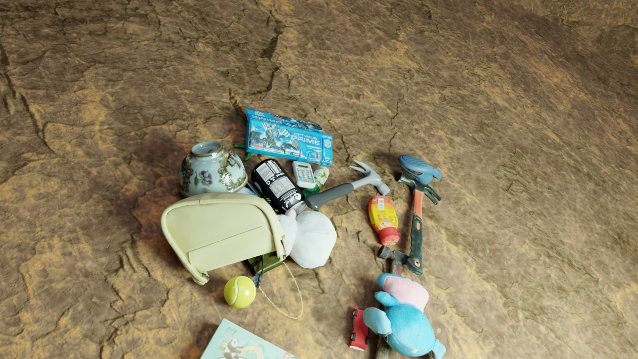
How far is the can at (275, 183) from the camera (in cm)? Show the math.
Endpoints: (257, 164), (298, 213)
Physical size ≈ 15.9 cm
Size in the image = √((298 − 257)² + (213 − 164)²) = 64 px
Focal length ≈ 460 px
Depth = focal length × physical size / size in the image = 460 × 15.9 / 64 = 114.3 cm
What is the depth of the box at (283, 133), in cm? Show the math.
Endpoints: (246, 130), (332, 145)
Physical size ≈ 24.0 cm
Size in the image = √((332 − 246)² + (145 − 130)²) = 87 px
Depth = focal length × physical size / size in the image = 460 × 24.0 / 87 = 126.9 cm
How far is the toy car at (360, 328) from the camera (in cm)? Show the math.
Endpoints: (362, 309), (358, 350)
Physical size ≈ 8.9 cm
Size in the image = √((362 − 358)² + (350 − 309)²) = 41 px
Depth = focal length × physical size / size in the image = 460 × 8.9 / 41 = 99.9 cm
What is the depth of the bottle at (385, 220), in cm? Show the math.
Endpoints: (375, 195), (392, 245)
Physical size ≈ 13.8 cm
Size in the image = √((392 − 375)² + (245 − 195)²) = 53 px
Depth = focal length × physical size / size in the image = 460 × 13.8 / 53 = 119.8 cm
